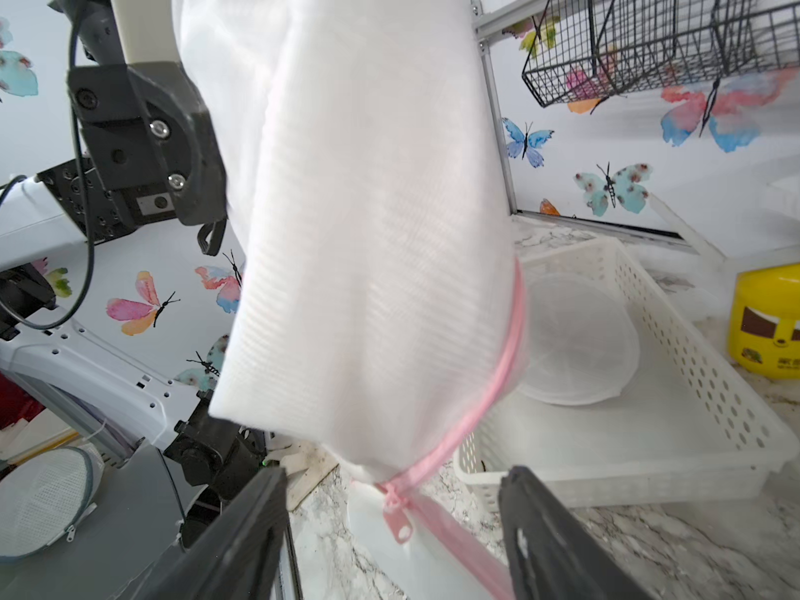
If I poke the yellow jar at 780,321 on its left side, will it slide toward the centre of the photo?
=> No.
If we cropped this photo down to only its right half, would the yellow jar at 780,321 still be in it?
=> Yes.
